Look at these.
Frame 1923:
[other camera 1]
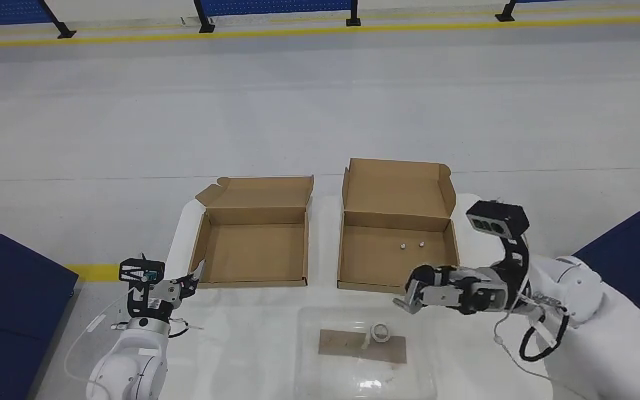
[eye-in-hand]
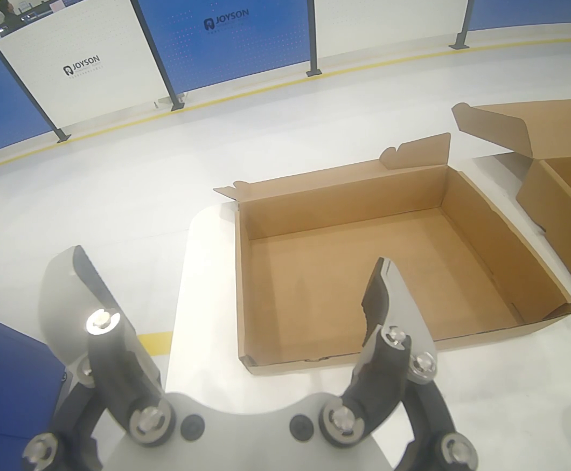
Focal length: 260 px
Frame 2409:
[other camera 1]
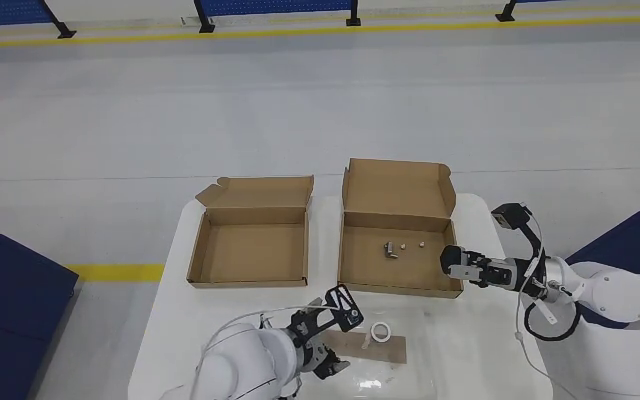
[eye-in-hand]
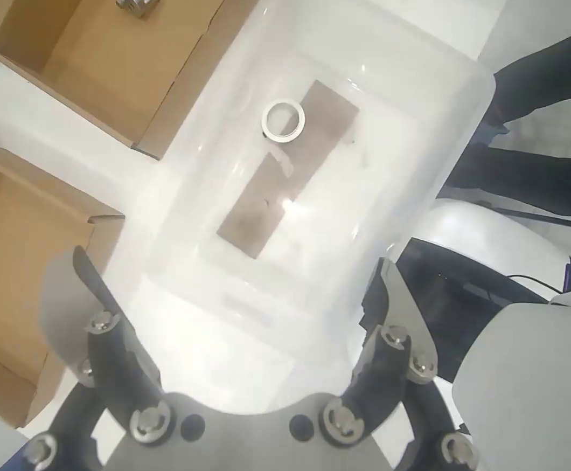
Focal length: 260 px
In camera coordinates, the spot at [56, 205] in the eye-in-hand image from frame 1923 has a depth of 6ft.
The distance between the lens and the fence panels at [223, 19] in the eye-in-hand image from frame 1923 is 8ft.
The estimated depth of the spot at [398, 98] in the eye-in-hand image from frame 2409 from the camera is 1ft.
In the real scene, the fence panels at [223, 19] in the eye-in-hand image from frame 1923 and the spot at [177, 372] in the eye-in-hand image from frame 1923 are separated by 10ft, point to point.
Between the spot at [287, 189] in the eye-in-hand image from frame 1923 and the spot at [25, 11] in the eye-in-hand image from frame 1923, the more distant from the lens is the spot at [25, 11] in the eye-in-hand image from frame 1923.
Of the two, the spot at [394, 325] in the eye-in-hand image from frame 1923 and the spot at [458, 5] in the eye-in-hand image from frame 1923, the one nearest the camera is the spot at [394, 325] in the eye-in-hand image from frame 1923.
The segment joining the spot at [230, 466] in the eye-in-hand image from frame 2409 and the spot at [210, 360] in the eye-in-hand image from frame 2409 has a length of 1ft.
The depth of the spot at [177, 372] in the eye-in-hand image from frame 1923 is 1ft.
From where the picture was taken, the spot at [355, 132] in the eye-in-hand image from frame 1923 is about 6ft away.
